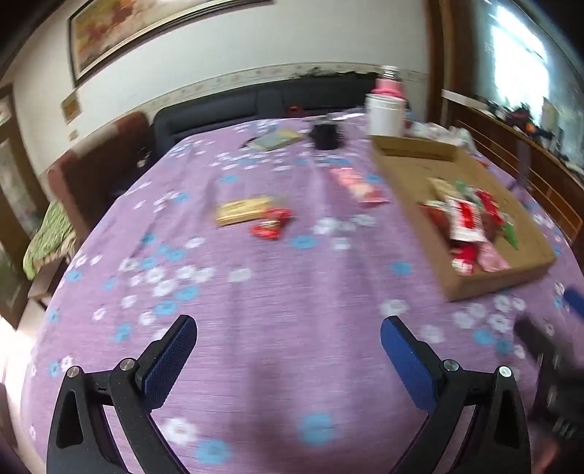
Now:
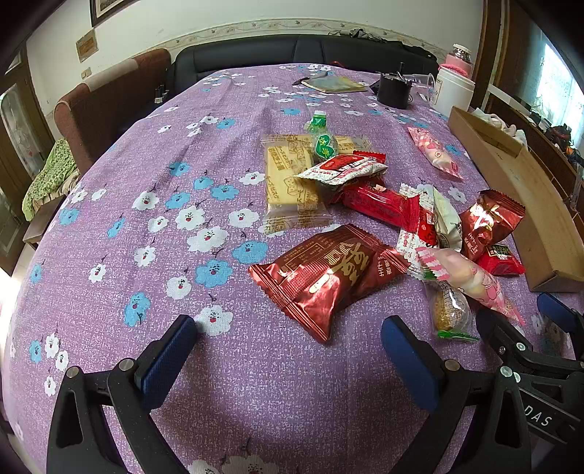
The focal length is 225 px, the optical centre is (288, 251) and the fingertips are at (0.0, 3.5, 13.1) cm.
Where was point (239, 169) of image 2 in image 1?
[187, 236]
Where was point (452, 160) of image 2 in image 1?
[370, 189]
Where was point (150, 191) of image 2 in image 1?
[130, 257]
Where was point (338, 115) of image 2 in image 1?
[266, 175]
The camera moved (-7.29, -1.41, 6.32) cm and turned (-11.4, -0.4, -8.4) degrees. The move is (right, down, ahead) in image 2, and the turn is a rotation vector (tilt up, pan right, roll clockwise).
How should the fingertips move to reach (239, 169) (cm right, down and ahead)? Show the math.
Match in image 1: (187, 236)
Lens distortion: too large to triangulate
Depth by eye: about 18.7 cm
Right of the camera: about -4.4 cm
Down from the camera: about -7.3 cm
Offset = (right, down, depth) - fingertips = (-4.4, -7.3, 18.7) - (0.0, 3.5, 13.1) = (-4.4, -10.8, 5.6) cm
Between the fingers? no
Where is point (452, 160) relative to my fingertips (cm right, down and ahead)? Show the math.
Match in image 1: (370, 189)
Lens distortion: too large to triangulate
Depth by eye: about 18.5 cm
Right of the camera: about 18.2 cm
Down from the camera: about -10.1 cm
Offset = (right, down, depth) - fingertips = (18.2, -10.1, 18.5) - (0.0, 3.5, 13.1) = (18.2, -13.6, 5.4) cm
Between the fingers? no
